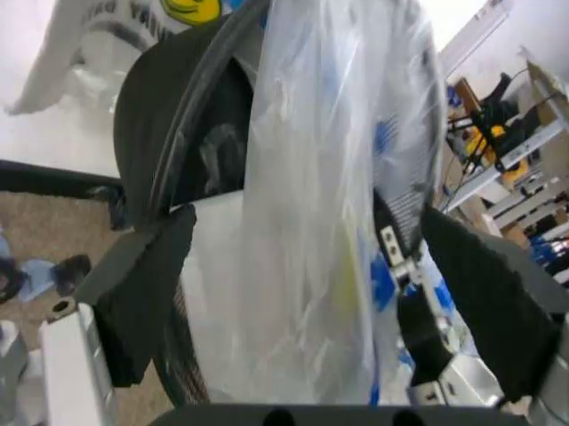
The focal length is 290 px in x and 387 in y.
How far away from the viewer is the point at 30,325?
408mm

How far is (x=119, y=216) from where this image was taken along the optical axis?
21.17 inches

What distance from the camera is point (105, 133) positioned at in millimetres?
440
